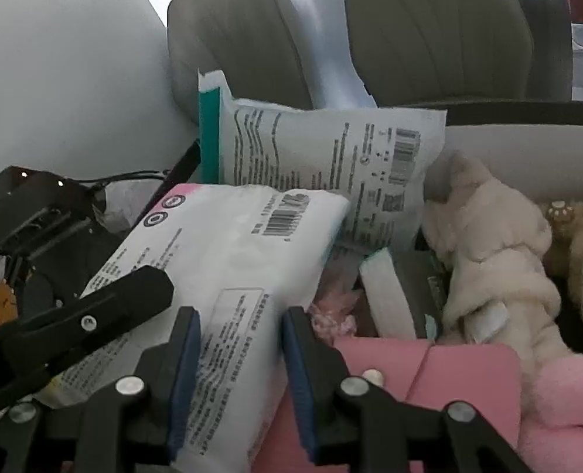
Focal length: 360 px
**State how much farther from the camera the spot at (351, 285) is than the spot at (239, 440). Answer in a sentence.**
Depth difference is 4.8 centimeters.

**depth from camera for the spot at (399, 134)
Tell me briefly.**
Roughly 16.0 centimeters.

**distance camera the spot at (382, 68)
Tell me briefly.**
Depth: 75.6 centimeters.

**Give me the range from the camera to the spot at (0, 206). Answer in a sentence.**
The depth is 21.5 centimeters.

